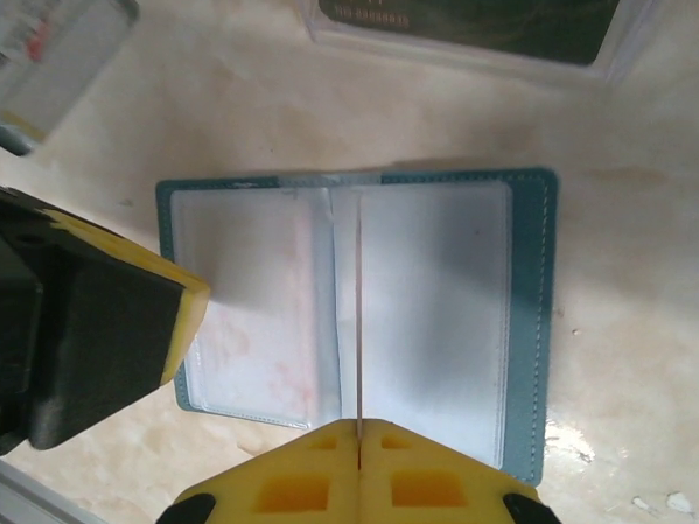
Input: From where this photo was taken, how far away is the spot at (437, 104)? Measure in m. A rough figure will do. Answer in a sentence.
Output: Looking through the camera, the spot at (437, 104) is about 0.16 m away.
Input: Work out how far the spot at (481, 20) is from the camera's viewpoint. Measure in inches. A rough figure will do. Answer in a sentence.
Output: The spot at (481, 20) sits 5 in from the camera.
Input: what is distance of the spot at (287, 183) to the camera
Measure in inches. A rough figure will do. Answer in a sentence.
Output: The spot at (287, 183) has a depth from the camera of 7 in.
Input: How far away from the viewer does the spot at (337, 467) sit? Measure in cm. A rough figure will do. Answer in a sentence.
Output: The estimated depth of the spot at (337, 467) from the camera is 7 cm.
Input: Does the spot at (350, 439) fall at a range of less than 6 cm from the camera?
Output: no
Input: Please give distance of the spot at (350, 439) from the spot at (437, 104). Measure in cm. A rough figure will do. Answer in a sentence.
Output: The 3D distance between the spot at (350, 439) and the spot at (437, 104) comes to 12 cm.
